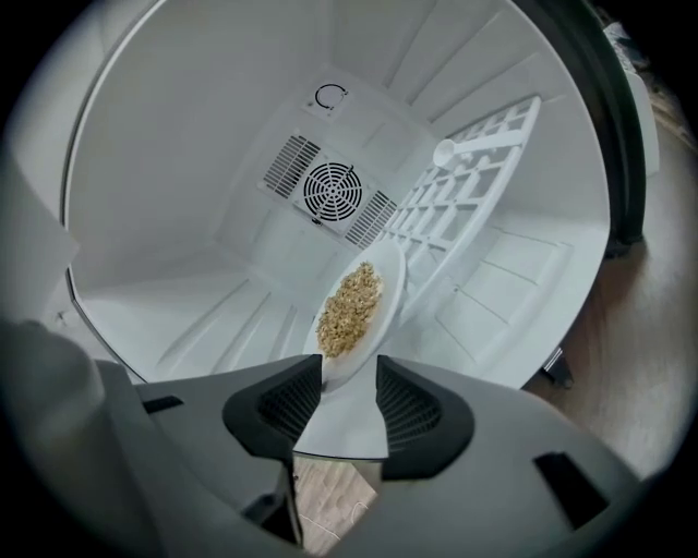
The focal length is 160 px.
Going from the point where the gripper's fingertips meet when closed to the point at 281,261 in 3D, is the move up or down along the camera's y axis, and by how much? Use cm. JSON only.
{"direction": "up", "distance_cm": 8.0}

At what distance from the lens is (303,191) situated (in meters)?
0.214

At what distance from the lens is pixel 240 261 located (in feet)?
0.782

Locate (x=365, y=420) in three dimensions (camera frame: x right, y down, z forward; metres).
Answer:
(0.019, 0.160, 0.151)

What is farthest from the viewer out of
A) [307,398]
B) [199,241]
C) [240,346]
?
[199,241]

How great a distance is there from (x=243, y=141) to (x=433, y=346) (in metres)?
0.411

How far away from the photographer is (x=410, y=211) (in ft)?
0.591

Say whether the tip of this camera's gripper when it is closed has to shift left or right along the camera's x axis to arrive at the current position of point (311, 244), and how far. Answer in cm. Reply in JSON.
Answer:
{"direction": "left", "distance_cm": 5.0}

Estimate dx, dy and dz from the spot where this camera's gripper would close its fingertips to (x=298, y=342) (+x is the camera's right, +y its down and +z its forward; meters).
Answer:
(-0.058, 0.030, 0.092)

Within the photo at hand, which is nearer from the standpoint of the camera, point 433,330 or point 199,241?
point 199,241

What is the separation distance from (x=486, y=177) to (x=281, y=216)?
24.3 centimetres

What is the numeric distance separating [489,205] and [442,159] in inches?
3.68

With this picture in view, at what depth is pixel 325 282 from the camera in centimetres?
26.8

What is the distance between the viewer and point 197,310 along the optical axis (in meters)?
0.136

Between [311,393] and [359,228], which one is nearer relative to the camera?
[311,393]

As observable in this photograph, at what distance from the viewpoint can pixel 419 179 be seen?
20.2 cm

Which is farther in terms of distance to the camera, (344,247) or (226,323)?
(344,247)

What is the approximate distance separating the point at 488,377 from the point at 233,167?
42.8 centimetres

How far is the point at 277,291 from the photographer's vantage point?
253mm

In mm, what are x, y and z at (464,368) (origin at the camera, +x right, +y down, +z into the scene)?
(155, 123, 179)

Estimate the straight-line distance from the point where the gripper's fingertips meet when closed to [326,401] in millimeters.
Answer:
89

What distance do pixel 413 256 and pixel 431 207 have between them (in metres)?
0.055

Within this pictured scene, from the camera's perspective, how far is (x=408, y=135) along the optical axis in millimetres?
196

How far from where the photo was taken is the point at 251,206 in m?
0.215

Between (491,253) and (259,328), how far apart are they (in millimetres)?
361

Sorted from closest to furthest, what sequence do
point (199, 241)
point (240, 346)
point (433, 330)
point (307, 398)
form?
point (307, 398) → point (240, 346) → point (199, 241) → point (433, 330)

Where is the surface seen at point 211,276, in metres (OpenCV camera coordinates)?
(-0.185, -0.002, 0.184)
